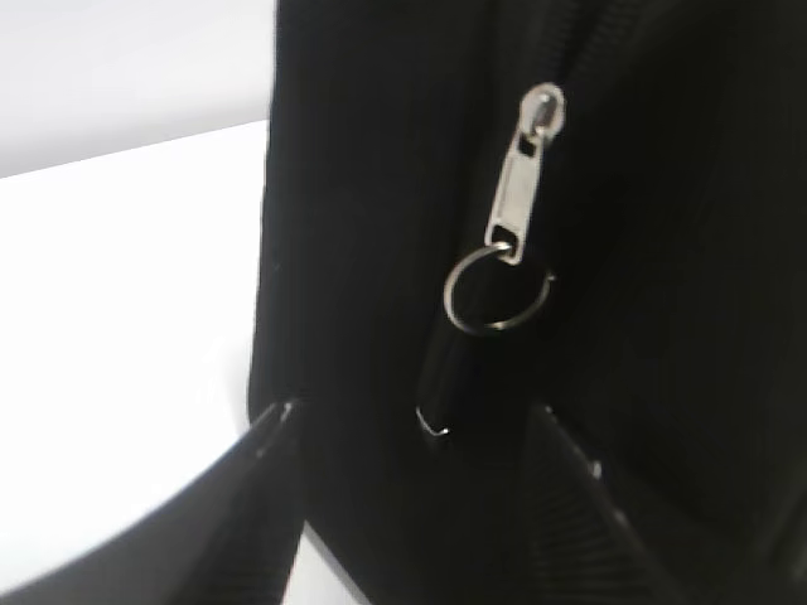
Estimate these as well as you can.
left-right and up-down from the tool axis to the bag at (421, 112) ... right 0.001 m / up 0.064 m
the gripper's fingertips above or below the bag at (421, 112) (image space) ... below
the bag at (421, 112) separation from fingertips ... 0.067 m
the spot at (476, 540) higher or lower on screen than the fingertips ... lower
